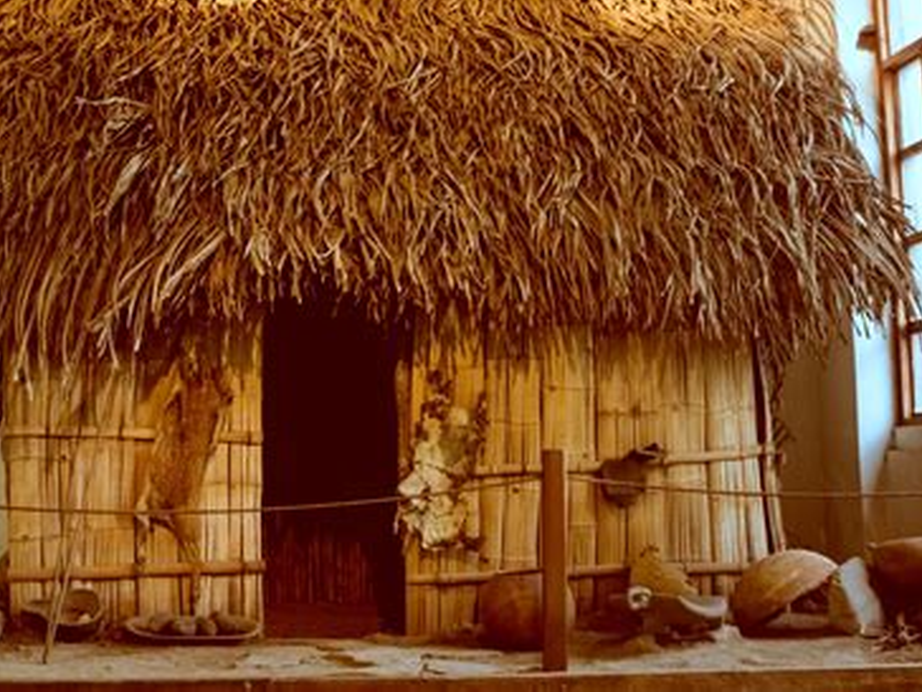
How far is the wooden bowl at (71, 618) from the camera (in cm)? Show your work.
Opposite edges: (22, 623), (102, 600)
Real size ~ 31.6 cm
Apparent size = sqrt((102 - 22)**2 + (623 - 600)**2) = 83 px
Focal length ~ 1210 px
Depth = focal length * real size / apparent size = 1210 * 31.6 / 83 = 460.7 cm
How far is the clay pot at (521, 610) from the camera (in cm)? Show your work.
Opposite edges: (476, 610), (575, 610)
Real size ~ 36.0 cm
Apparent size = 575 - 476 = 99 px
Depth = focal length * real size / apparent size = 1210 * 36.0 / 99 = 440.0 cm
